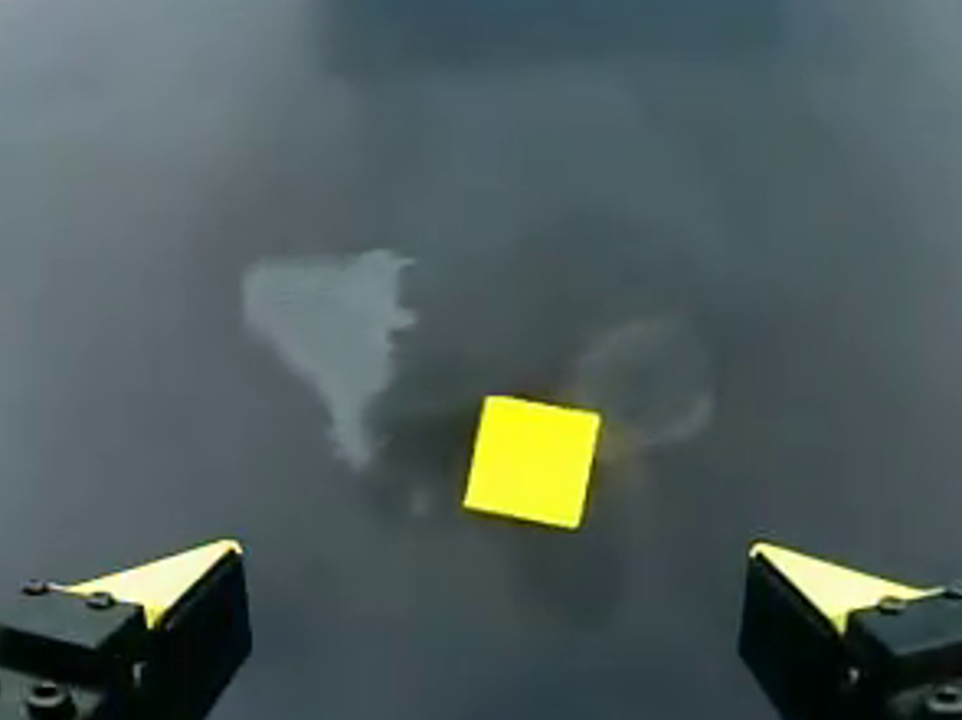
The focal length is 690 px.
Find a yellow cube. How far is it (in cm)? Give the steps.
Location: (531, 469)
Opposite edges: (521, 517), (543, 404)
Apparent size = √((543 − 521)² + (517 − 404)²) = 115 px
True size ≈ 3.0 cm
Distance = focal length × true size ÷ apparent size = 690 × 3.0 ÷ 115 = 18.0 cm
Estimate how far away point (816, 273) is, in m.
0.20
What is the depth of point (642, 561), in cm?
19.3
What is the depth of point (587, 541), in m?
0.20
